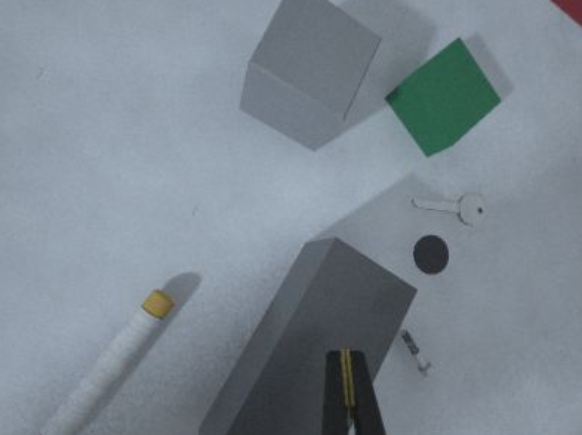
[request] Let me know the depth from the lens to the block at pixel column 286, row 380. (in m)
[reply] around 0.130 m
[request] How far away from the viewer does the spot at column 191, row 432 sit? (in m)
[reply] around 0.162 m
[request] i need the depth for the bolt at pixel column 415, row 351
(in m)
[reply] around 0.188 m
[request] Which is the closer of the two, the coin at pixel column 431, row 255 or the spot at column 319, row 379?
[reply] the spot at column 319, row 379
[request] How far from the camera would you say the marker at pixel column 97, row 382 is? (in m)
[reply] around 0.147 m
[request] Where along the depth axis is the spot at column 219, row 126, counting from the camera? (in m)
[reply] around 0.185 m
